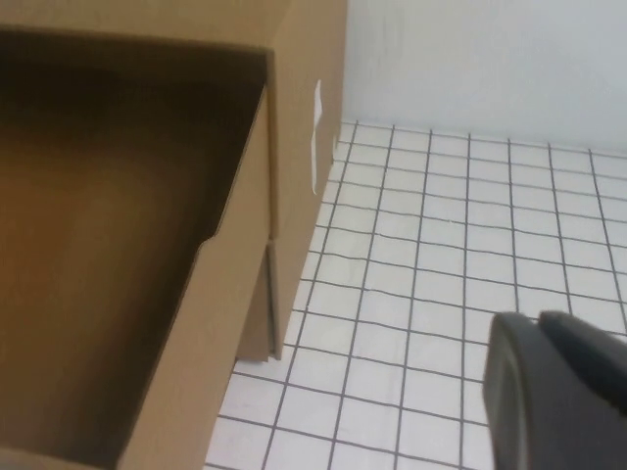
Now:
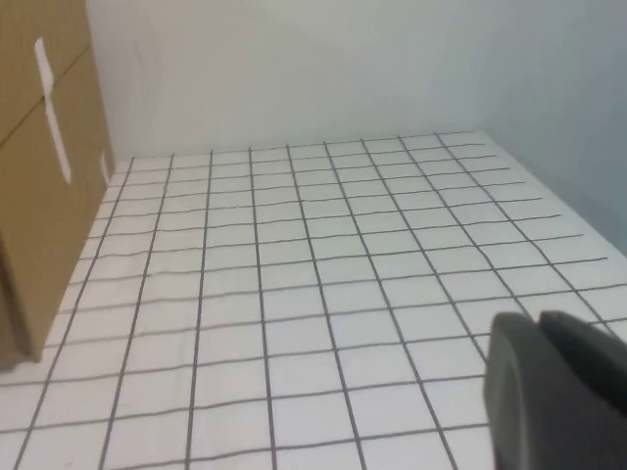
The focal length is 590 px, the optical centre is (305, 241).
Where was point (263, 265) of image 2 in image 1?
[467, 309]
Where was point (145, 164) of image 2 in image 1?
[367, 134]
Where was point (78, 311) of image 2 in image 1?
[308, 314]
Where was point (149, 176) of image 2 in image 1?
[370, 154]
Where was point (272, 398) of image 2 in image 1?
[463, 464]
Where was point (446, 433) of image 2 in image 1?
out of view
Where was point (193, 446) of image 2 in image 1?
out of view
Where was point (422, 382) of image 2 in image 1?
out of view
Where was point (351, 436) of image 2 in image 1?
out of view
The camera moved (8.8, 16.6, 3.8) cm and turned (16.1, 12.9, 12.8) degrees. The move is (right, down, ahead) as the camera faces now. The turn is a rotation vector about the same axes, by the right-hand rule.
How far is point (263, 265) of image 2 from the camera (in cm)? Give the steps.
Match in image 1: (467, 309)
Lens distortion: small
With the camera's turn undone = (467, 309) rotated by (-16.1, -12.9, -12.8) degrees = (367, 455)
Shift in y = 455 - 265 = 190 px
Pixels from centre = 455 - 241 = 214 px
Depth = (focal length · move down - pixels from centre · move ahead) / shift = (590 · 16.6 - 214 · 3.8) / 190 = (9794 - 813.2) / 190 = 8980.8 / 190 = 47.3 cm
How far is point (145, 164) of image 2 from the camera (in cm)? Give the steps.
Match in image 1: (367, 134)
Lens distortion: small
With the camera's turn undone = (367, 134) rotated by (-16.1, -12.9, -12.8) degrees = (227, 304)
Shift in y = 304 - 164 = 140 px
Pixels from centre = 304 - 241 = 63 px
Depth = (focal length · move down - pixels from centre · move ahead) / shift = (590 · 16.6 - 63 · 3.8) / 140 = (9794 - 239.4) / 140 = 9554.6 / 140 = 68.2 cm
